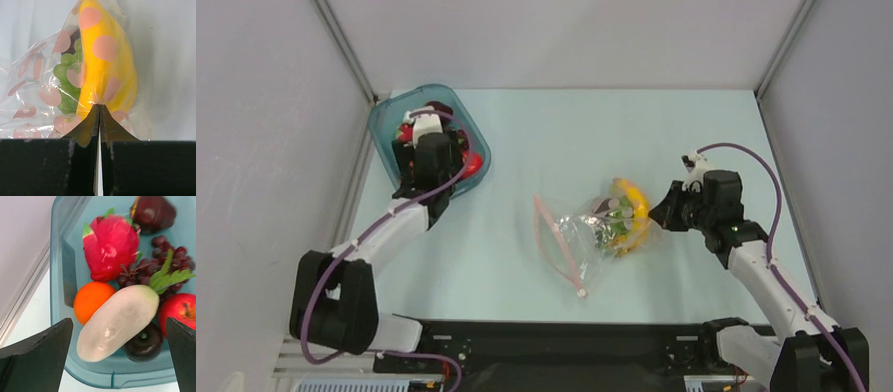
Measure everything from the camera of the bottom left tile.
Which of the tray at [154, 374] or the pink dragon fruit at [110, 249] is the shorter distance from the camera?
The tray is the nearer one.
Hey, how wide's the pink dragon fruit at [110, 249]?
The pink dragon fruit at [110, 249]: about 8.6 cm.
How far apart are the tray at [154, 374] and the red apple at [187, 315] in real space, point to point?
Estimated: 8.7 cm.
